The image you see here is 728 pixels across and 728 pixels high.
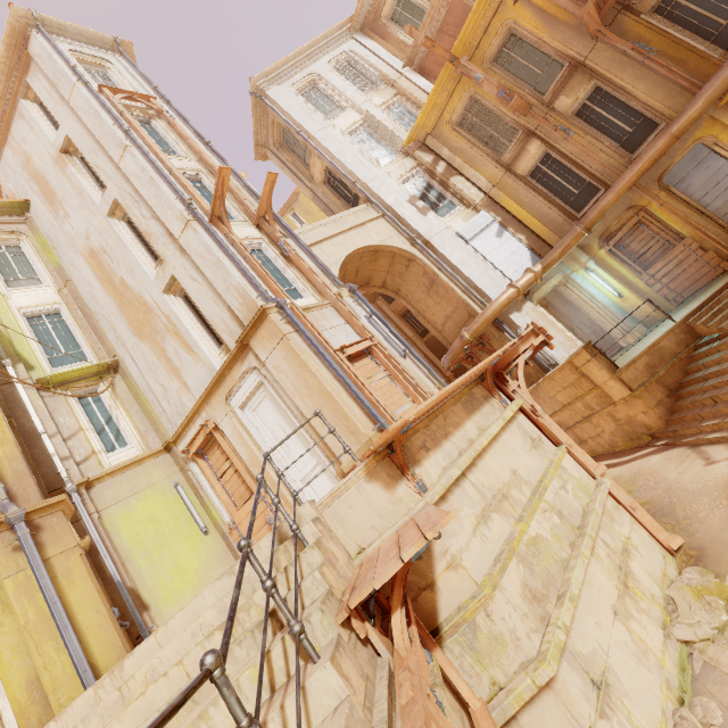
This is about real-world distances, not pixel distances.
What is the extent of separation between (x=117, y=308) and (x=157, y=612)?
9256 mm

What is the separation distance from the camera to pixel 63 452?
9.87 m

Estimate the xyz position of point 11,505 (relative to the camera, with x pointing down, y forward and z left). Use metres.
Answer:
(2.29, 5.88, 5.69)

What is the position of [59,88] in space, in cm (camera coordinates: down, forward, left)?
(-980, 1293, 1081)

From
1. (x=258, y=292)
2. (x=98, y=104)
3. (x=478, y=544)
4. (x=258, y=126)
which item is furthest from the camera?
(x=258, y=126)

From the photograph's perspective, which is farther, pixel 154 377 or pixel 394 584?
pixel 154 377

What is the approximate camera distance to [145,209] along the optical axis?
449 inches

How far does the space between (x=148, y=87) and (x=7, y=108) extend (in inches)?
223

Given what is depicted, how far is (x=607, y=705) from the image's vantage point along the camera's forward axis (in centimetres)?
436

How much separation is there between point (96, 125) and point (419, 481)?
1525 centimetres

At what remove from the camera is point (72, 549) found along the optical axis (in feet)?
20.3

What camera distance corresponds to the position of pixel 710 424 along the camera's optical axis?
28.5 ft

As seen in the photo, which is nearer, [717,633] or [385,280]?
[717,633]

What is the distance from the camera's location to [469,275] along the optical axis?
13953mm

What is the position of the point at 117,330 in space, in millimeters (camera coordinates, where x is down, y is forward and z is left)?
(-1142, 12391, 8383)

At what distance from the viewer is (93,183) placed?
42.8 ft

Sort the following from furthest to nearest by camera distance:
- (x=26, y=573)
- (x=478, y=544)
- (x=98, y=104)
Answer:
(x=98, y=104), (x=26, y=573), (x=478, y=544)

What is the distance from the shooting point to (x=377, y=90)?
58.2 ft

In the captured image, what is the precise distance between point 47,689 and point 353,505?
15.9 feet

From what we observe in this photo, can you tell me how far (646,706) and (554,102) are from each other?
646 inches

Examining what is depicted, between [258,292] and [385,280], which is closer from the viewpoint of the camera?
[258,292]

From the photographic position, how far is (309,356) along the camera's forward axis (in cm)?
877

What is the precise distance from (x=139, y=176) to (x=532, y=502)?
13650 millimetres
